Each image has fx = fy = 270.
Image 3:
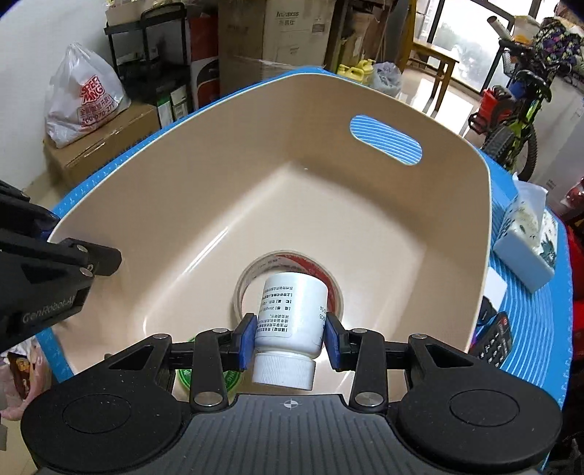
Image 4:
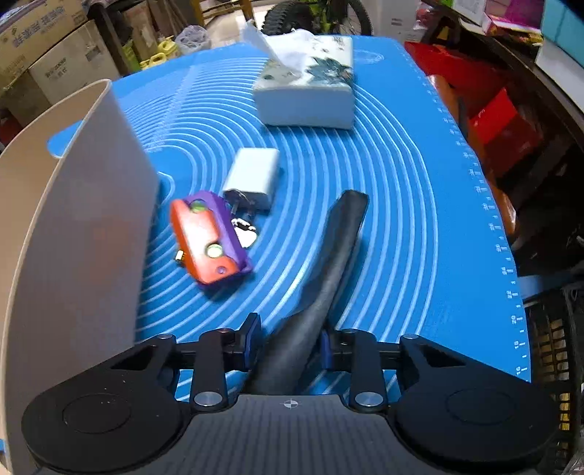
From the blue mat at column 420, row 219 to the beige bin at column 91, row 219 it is 22 cm.
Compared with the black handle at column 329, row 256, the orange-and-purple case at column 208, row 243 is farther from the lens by 4 cm.
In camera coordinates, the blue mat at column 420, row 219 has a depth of 19 cm.
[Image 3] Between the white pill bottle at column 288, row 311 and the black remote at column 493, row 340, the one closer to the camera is the white pill bottle.
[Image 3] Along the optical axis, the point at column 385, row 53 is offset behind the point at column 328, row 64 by 42 cm.
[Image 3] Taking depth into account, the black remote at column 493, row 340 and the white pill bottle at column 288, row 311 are 20 cm apart.
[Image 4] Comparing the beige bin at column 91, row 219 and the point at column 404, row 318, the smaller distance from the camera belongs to the beige bin at column 91, row 219.
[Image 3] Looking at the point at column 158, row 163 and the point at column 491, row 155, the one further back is the point at column 491, row 155.
